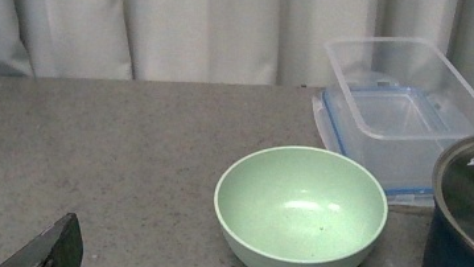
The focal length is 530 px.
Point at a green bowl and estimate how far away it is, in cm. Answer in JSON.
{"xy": [301, 210], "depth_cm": 47.4}
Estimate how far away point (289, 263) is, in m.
0.362
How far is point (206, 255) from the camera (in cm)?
44.1
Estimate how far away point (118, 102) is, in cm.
66.1
